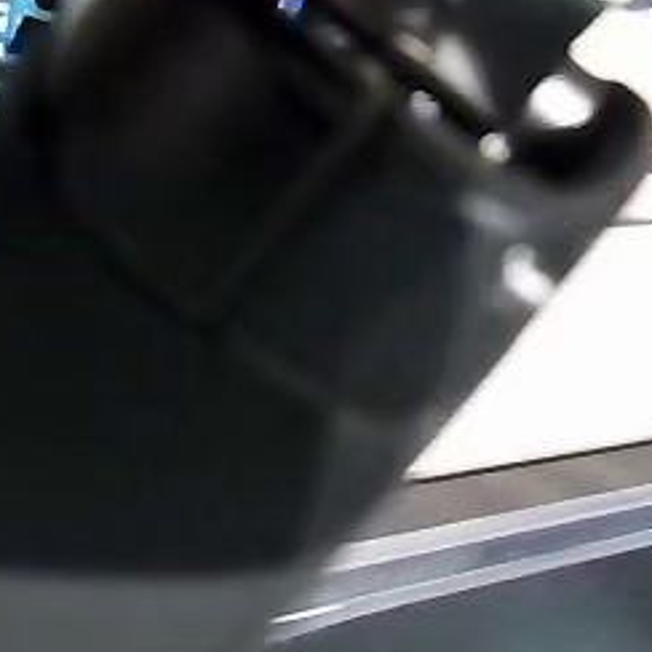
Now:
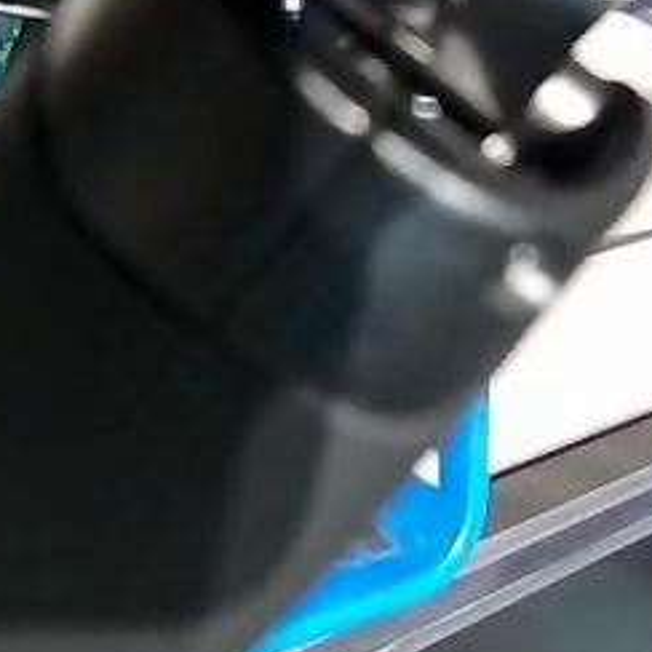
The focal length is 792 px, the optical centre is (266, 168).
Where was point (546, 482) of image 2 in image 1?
[532, 483]
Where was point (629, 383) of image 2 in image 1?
[637, 404]
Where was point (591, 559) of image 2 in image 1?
[563, 563]
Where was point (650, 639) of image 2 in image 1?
out of view
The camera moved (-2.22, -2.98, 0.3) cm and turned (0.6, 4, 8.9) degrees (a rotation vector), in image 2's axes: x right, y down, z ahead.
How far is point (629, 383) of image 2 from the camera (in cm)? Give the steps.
In image 1: (637, 404)
Lens distortion: small
Corrected for the turn = (637, 404) rotated by (-0.6, -4, -8.9) degrees = (604, 351)
Disparity in y = 351 - 383 = -32 px
Pixels from centre = 351 - 168 = 183 px
Depth = (focal length × move down - pixels from centre × move ahead) / disparity = (792 × (-2.98) - 183 × 0.3) / (-32) = (-2360.16 - 54.9) / (-32) = -2415.06 / (-32) = 75.5 cm
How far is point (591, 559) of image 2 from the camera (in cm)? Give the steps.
In image 1: (563, 563)
Lens distortion: small
Corrected for the turn = (563, 563) rotated by (-0.6, -4, -8.9) degrees = (559, 517)
Disparity in y = 517 - 559 = -42 px
Pixels from centre = 517 - 168 = 349 px
Depth = (focal length × move down - pixels from centre × move ahead) / disparity = (792 × (-2.98) - 349 × 0.3) / (-42) = (-2360.16 - 104.7) / (-42) = -2464.86 / (-42) = 58.7 cm
